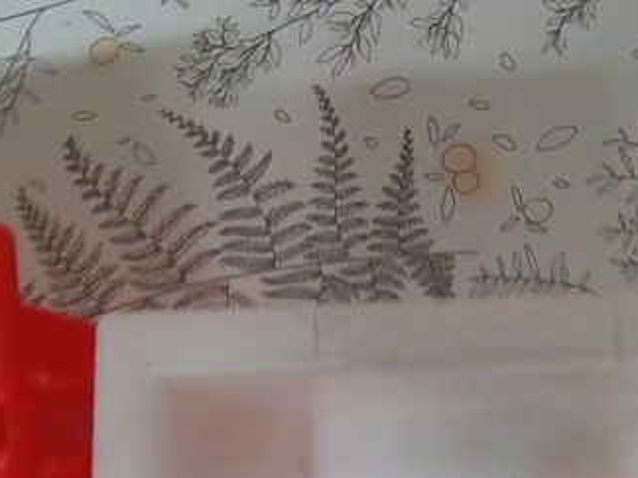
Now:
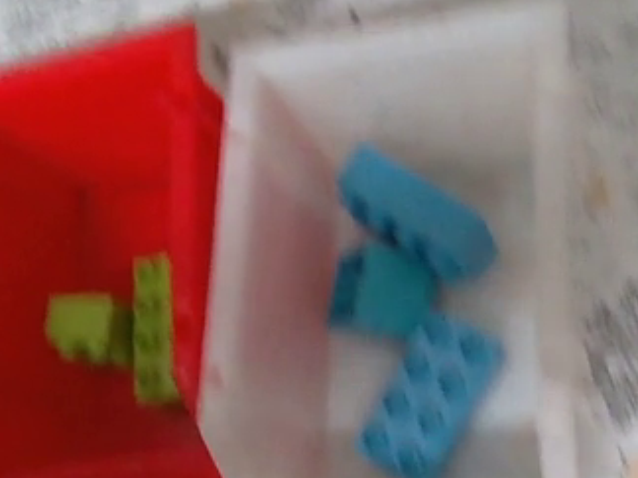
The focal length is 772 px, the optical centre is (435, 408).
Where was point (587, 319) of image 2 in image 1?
out of view
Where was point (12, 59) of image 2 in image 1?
out of view
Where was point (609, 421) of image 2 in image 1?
out of view
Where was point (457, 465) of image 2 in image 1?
out of view
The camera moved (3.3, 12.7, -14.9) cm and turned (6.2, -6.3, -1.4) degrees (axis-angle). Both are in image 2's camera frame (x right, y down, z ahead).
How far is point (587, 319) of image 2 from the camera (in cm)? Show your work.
In image 1: out of view, so can't triangulate
Depth ≈ 30.4 cm
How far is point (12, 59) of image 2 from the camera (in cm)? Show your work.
In image 1: out of view, so can't triangulate
Depth ≈ 41.4 cm
